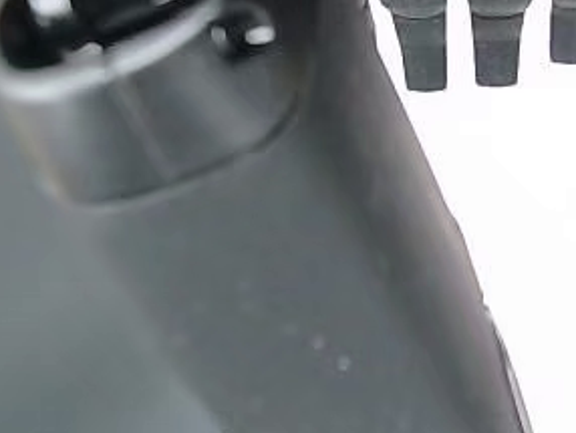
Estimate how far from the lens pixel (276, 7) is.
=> 6.1 cm, roughly.
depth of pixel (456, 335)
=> Pixel (456, 335) sits about 8.9 cm away.
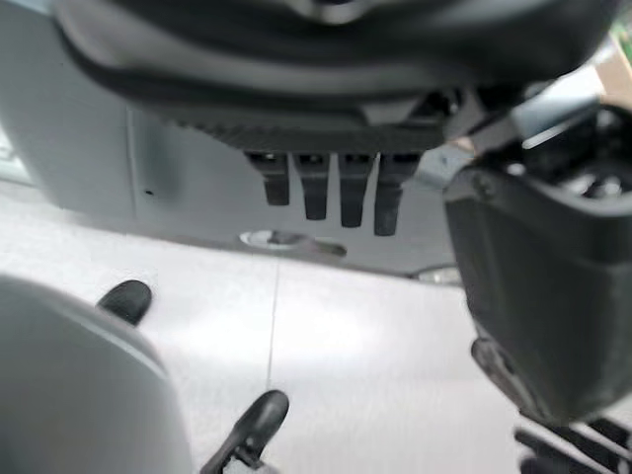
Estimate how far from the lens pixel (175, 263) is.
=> 55.6 cm, roughly.
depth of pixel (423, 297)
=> Pixel (423, 297) sits about 82.1 cm away.
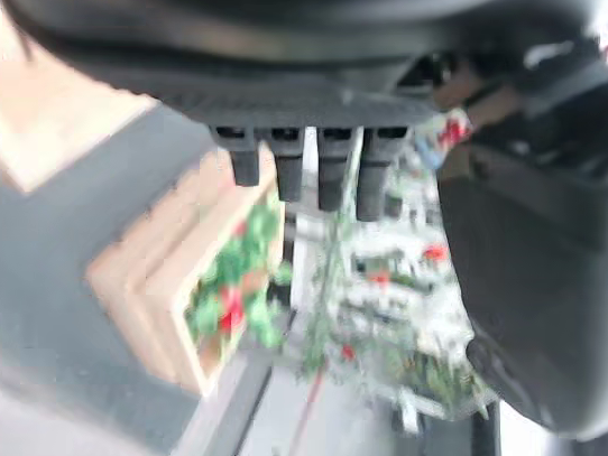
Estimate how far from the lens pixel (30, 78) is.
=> 28.1 cm, roughly.
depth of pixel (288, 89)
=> Pixel (288, 89) sits about 6.2 cm away.
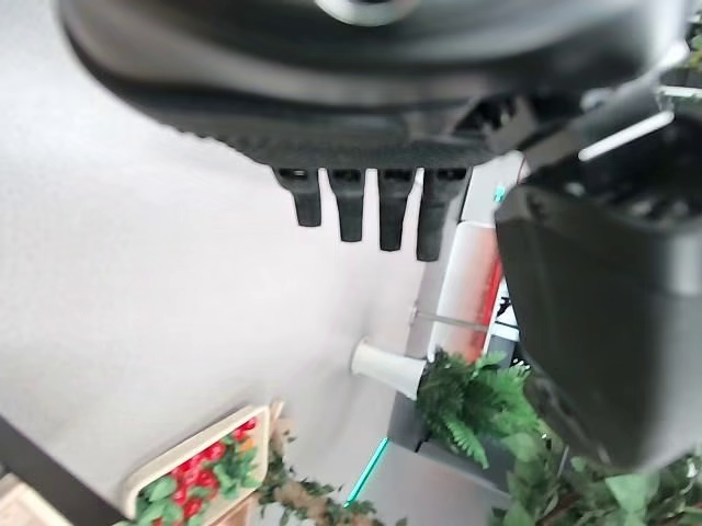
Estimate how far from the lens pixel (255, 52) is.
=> 5.1 cm, roughly.
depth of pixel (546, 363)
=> Pixel (546, 363) sits about 7.9 cm away.
